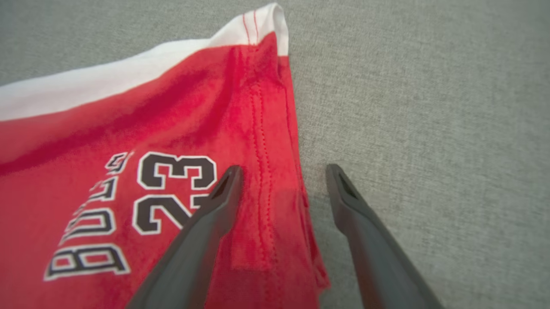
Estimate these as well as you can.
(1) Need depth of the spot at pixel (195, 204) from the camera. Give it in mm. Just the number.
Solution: 92
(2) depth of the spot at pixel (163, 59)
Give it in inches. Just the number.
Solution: 4.5
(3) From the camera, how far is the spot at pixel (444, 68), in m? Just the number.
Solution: 0.118
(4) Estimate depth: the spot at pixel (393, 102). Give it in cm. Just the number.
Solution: 11.3
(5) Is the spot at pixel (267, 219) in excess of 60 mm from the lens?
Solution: Yes.
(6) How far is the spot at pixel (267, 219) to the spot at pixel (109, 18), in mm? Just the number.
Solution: 181
